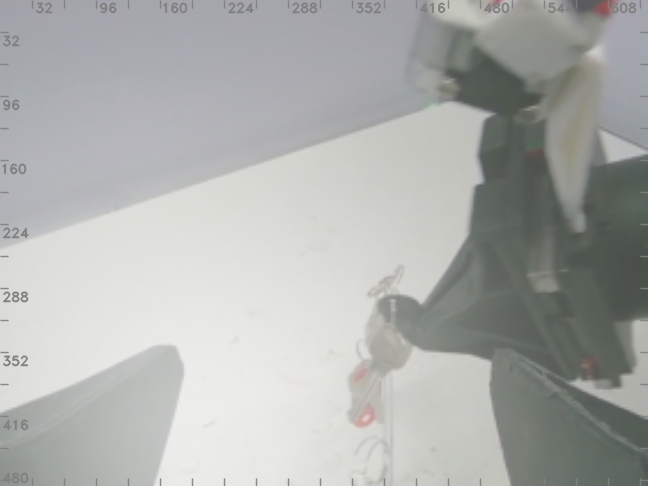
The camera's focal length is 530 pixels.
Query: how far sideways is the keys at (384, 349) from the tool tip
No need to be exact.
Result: Right 0.02 m.
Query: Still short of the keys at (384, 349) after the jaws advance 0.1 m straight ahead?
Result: No.
